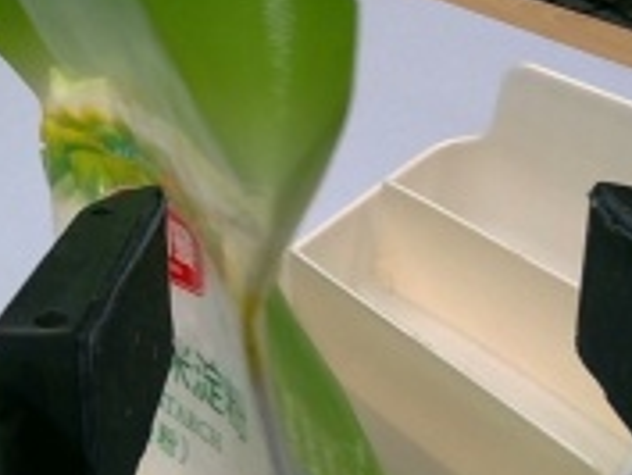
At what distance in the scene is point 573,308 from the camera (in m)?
0.271

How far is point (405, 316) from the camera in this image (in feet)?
1.086

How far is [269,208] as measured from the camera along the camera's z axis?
10.4cm

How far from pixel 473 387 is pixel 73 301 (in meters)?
0.191

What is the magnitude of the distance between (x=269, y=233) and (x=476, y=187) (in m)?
0.255

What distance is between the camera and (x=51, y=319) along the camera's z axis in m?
0.070

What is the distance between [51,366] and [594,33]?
52.5 centimetres

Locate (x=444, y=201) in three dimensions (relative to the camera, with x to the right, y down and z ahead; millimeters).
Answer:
(57, -16, 347)

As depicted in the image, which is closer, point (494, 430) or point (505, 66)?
point (494, 430)

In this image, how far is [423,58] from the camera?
484 millimetres

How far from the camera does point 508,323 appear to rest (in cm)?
29.9

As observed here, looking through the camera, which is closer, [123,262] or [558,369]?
[123,262]

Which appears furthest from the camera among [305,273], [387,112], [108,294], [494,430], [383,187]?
[387,112]

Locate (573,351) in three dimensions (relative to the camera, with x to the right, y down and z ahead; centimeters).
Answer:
(9.3, 4.1, 28.4)

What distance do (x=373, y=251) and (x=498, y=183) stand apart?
0.217ft

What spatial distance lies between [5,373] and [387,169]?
351mm

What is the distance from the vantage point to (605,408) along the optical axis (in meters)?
0.290

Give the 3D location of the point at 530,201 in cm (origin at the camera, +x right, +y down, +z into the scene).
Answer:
(9.3, -1.6, 33.8)

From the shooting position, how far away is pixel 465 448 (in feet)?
0.860

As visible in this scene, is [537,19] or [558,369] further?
[537,19]

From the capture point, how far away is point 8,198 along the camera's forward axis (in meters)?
0.405

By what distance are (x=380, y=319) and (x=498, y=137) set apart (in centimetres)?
11.5

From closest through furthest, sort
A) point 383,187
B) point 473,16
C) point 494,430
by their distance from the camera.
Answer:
point 494,430 < point 383,187 < point 473,16
